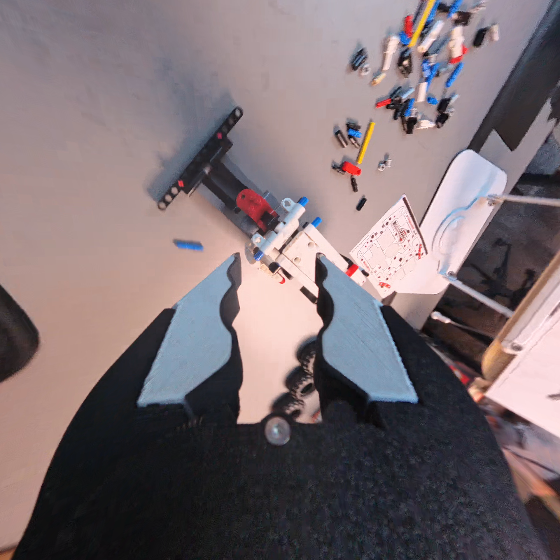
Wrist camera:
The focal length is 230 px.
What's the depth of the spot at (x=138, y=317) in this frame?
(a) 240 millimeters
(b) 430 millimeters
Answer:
a
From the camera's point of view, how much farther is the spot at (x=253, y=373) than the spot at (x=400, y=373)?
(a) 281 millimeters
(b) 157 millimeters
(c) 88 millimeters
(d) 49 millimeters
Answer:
a
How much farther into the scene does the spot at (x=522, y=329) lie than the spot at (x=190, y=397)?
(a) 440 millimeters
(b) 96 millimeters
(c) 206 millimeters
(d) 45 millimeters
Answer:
c
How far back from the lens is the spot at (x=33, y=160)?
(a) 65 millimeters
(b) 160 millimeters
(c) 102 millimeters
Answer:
b
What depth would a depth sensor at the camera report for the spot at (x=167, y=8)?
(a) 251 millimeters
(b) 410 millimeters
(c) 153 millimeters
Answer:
c
